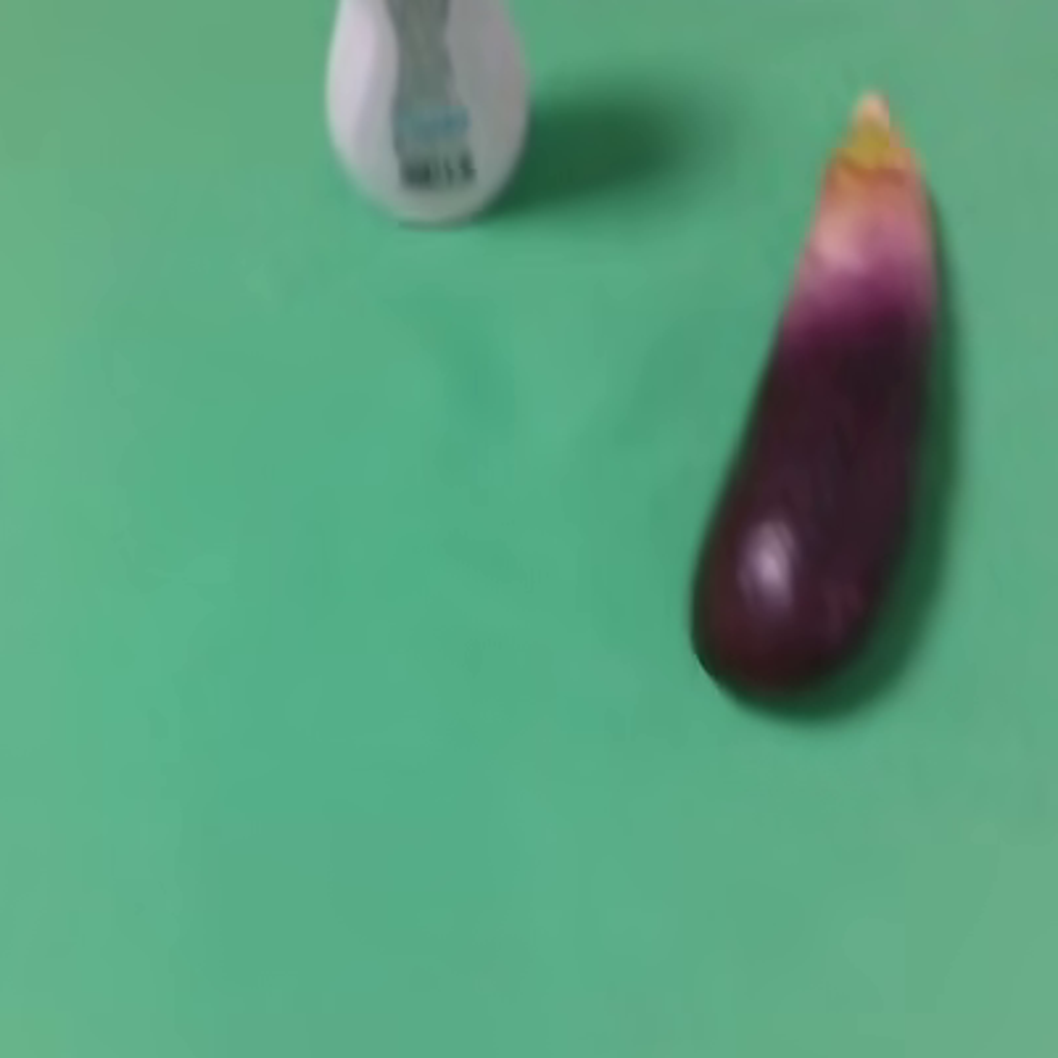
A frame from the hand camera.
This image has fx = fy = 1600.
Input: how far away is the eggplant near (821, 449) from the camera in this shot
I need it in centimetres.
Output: 34.0cm.
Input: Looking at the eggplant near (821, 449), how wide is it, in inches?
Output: 1.4in.
